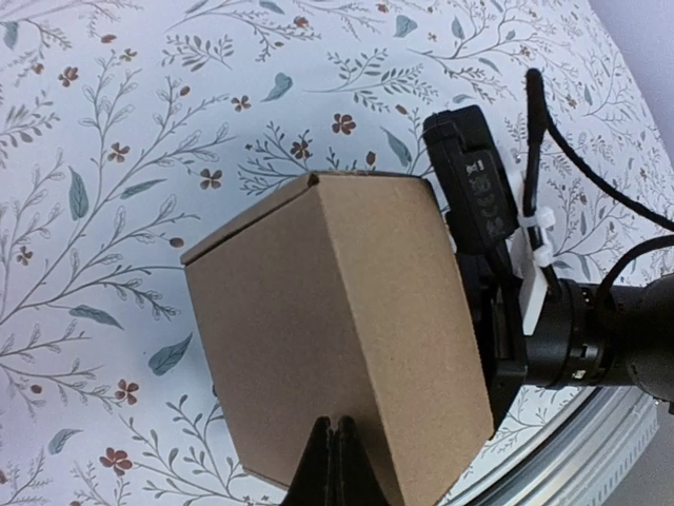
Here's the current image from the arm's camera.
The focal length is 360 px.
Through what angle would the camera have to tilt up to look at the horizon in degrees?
72°.
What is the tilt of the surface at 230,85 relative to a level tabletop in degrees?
0°.
